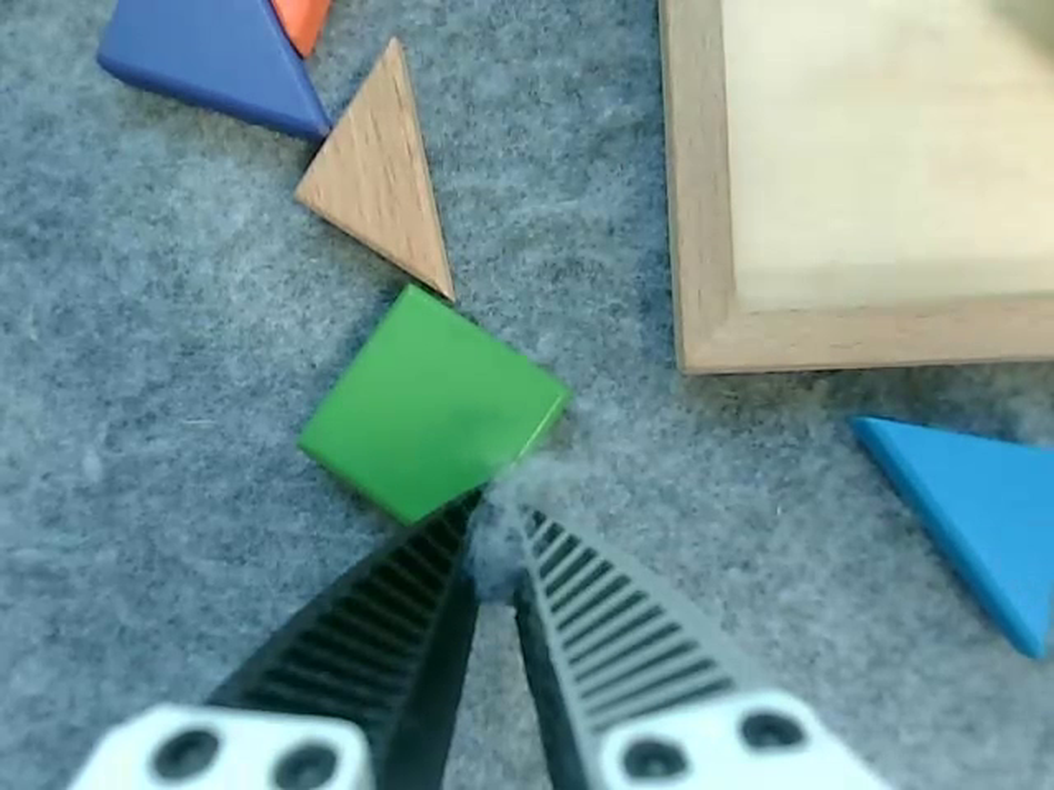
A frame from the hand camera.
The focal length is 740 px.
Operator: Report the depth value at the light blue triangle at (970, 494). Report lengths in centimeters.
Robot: 12.3 centimeters.
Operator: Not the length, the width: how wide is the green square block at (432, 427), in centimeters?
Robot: 3.3 centimeters.
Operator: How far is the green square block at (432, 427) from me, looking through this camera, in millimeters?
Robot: 129 millimeters.
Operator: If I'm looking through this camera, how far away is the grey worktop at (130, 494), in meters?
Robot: 0.141 meters.
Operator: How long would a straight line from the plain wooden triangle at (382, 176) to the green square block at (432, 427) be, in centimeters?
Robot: 4.6 centimeters.
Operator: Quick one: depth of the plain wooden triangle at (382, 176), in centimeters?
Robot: 13.4 centimeters.
